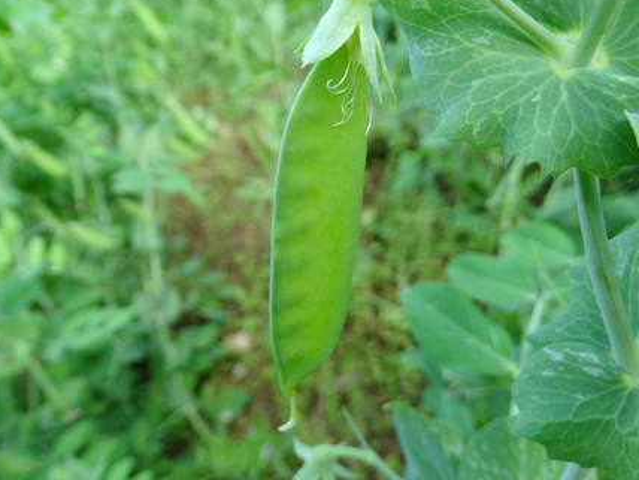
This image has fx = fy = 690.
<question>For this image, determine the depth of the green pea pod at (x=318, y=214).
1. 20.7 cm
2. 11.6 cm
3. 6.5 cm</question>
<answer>2</answer>
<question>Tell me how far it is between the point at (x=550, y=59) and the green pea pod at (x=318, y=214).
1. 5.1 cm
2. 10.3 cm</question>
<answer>1</answer>
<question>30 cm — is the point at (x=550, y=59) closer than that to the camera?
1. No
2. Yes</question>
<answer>2</answer>
